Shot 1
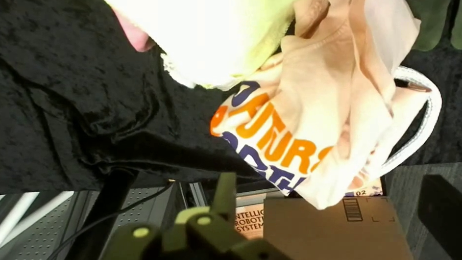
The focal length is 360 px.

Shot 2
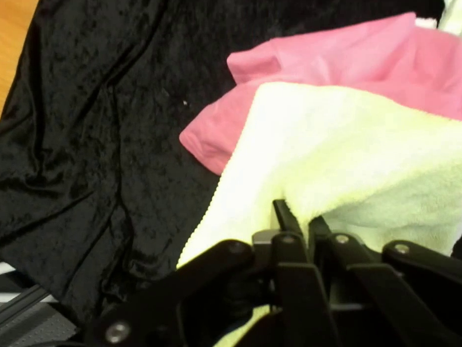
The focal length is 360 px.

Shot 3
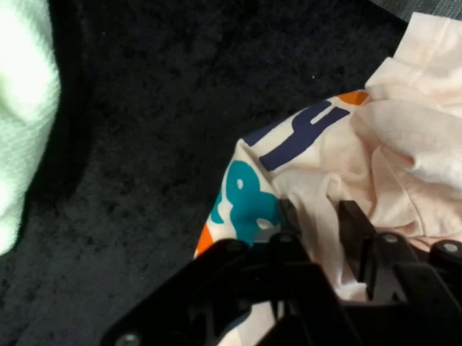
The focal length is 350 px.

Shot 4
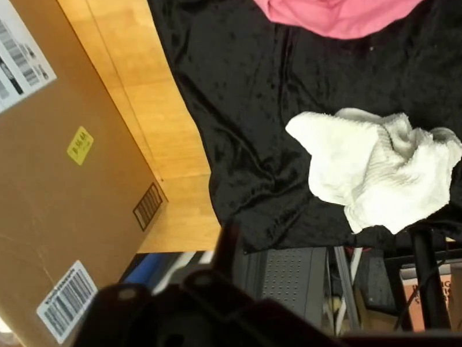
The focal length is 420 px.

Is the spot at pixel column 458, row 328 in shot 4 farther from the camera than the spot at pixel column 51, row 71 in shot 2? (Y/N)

Y

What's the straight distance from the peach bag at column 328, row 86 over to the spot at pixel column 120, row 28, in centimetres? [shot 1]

22.1 cm

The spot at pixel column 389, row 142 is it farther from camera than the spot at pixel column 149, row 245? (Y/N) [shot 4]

N

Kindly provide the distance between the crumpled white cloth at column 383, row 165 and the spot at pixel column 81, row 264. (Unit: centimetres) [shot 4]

37.4 cm

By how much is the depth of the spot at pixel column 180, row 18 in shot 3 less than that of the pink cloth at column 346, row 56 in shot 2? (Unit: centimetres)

12.6 cm

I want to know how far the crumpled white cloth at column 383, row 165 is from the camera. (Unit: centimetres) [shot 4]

49.8 cm

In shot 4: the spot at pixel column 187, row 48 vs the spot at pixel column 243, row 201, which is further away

the spot at pixel column 243, row 201

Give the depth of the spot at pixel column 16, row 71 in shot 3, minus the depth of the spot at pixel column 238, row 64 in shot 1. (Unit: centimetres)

-14.4 cm

